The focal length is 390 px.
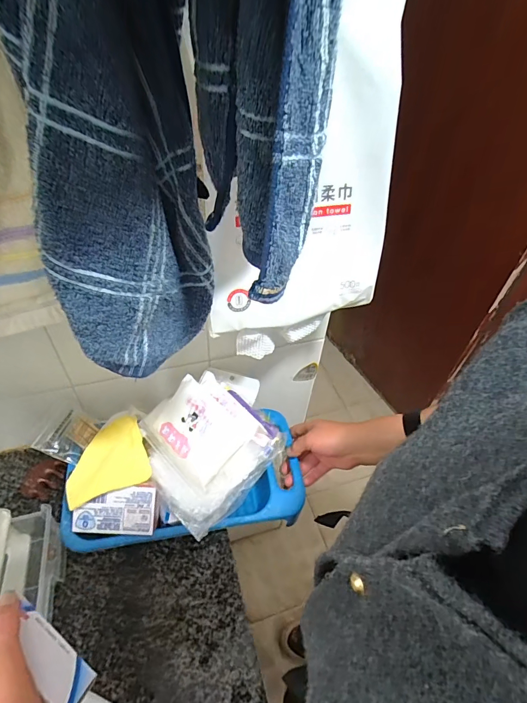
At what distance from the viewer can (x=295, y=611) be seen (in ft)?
3.712

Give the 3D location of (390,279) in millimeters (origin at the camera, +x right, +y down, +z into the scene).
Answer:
(381, -215, 1161)

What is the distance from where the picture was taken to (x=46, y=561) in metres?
0.470

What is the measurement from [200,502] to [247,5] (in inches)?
18.15

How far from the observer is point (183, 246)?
0.997 feet

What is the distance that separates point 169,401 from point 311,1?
1.494 feet

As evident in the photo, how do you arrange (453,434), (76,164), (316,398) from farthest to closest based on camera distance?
(316,398) > (453,434) > (76,164)

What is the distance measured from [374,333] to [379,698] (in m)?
1.293

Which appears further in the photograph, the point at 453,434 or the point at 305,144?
the point at 453,434

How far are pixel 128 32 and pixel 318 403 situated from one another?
1.545m

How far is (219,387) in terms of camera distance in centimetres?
55.7

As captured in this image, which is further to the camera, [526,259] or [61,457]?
[526,259]

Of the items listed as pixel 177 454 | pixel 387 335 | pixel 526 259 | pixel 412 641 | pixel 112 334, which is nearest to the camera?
pixel 412 641

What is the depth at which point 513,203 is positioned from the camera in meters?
0.881

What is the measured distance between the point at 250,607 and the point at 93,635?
79.4cm

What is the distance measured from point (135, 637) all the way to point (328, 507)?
0.856 meters

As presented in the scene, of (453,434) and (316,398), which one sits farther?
(316,398)

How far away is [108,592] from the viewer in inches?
19.56

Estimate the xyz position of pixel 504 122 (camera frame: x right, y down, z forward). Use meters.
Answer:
(0.435, -0.414, 0.693)

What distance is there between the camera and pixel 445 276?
3.680 feet

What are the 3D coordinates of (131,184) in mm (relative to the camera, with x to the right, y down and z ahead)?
(-78, -98, 228)

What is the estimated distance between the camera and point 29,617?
0.321 metres

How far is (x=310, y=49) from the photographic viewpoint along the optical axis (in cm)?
17.1
